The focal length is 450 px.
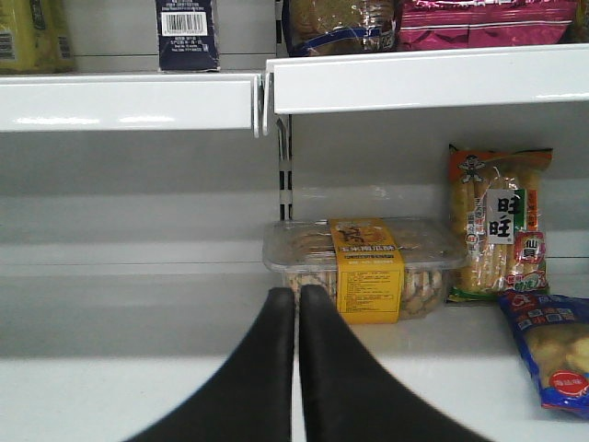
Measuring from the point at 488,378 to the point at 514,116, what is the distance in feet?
1.130

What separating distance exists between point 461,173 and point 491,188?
41 mm

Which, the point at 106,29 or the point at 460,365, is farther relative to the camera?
the point at 106,29

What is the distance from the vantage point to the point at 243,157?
2.091ft

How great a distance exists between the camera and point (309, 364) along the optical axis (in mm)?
88

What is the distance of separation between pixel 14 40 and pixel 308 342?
1.702 ft

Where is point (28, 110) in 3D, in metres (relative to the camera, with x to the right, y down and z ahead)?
(-0.157, -0.055, 0.272)

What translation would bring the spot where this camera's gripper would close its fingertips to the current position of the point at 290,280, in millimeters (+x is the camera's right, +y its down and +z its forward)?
(-6, 58, 410)

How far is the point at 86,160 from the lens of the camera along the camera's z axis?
64.2 cm

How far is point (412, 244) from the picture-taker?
1.811ft

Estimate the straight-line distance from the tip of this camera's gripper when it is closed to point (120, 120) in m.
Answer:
0.200

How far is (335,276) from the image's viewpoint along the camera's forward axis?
514 millimetres

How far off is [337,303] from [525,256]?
0.822 ft

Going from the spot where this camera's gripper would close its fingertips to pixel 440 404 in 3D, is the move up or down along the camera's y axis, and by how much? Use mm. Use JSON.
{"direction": "down", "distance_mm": 155}

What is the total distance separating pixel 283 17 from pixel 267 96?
11.70 inches

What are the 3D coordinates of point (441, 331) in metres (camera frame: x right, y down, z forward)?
(0.169, 0.146, 0.532)

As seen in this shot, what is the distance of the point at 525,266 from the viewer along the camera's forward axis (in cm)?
58.0

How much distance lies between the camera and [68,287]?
66.0 centimetres

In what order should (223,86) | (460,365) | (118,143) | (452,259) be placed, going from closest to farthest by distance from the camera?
(223,86) < (460,365) < (452,259) < (118,143)

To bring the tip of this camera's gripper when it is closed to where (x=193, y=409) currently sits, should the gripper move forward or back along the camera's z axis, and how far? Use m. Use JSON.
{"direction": "back", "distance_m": 0.055}

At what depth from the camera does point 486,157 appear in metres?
0.590

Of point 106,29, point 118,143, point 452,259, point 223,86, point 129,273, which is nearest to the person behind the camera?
point 223,86

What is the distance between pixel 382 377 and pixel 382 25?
46.2cm

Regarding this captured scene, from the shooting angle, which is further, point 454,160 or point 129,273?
point 129,273

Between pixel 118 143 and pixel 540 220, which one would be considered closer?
pixel 540 220

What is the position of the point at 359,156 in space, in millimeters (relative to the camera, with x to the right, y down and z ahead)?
(89, -68, 635)

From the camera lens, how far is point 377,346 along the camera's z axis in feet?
1.666
